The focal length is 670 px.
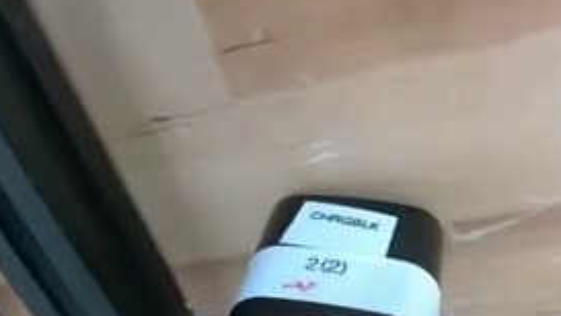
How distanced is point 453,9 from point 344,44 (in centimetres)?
1.7

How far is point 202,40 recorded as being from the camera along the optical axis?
0.362 feet

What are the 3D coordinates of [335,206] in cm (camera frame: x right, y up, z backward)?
(1.0, -0.9, -11.6)

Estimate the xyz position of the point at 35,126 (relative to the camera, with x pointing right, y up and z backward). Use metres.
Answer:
(-0.043, 0.005, -0.116)

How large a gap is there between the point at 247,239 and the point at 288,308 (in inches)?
1.50

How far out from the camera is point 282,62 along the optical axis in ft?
0.36

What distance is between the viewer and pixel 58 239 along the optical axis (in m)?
0.12

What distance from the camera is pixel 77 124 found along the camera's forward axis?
0.405ft

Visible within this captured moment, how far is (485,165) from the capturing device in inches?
4.33

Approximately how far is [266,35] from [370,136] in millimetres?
24

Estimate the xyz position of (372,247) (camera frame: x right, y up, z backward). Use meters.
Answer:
(0.015, -0.014, -0.106)

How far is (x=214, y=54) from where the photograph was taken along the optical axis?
0.365ft

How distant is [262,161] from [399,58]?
31 millimetres

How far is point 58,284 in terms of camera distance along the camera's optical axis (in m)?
0.13

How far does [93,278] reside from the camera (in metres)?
0.13

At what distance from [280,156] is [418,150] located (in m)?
0.02

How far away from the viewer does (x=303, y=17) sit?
10.4cm

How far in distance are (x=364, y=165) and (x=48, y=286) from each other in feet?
0.23
